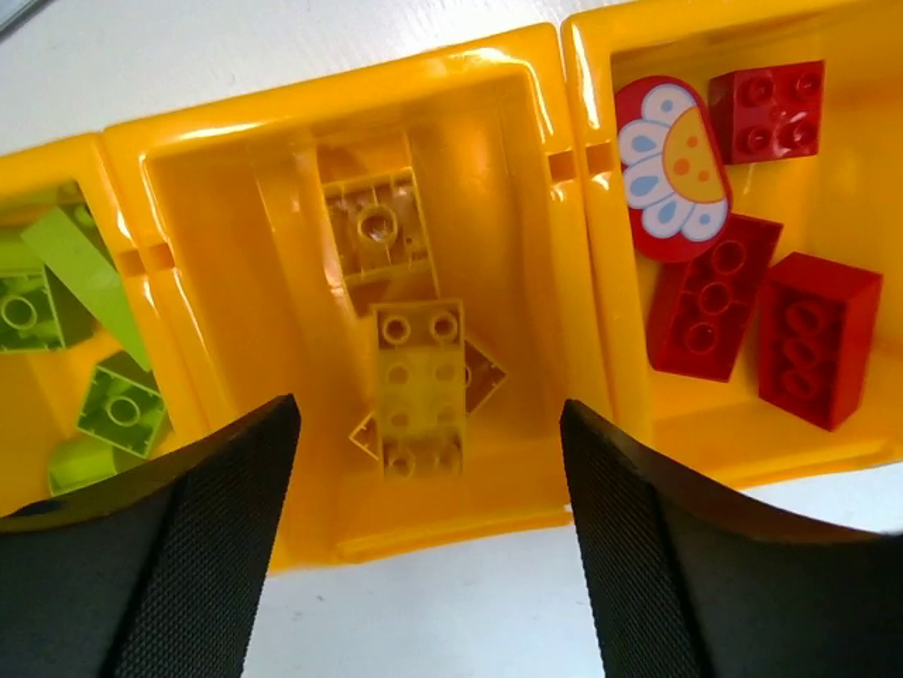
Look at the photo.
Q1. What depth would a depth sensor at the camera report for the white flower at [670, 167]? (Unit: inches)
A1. 7.2 inches.

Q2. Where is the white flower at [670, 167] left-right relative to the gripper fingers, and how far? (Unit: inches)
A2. Right 3.1 inches.

